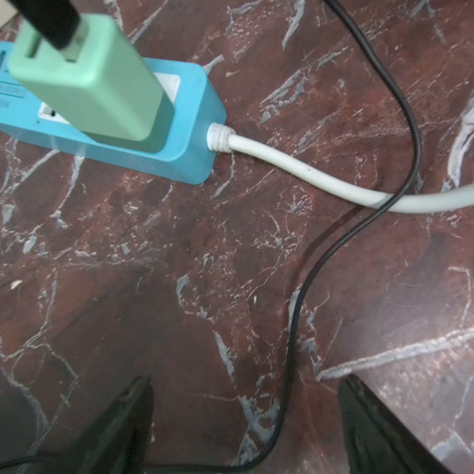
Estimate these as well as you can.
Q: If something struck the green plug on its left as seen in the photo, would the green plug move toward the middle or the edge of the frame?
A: The middle
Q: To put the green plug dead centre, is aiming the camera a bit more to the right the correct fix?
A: No
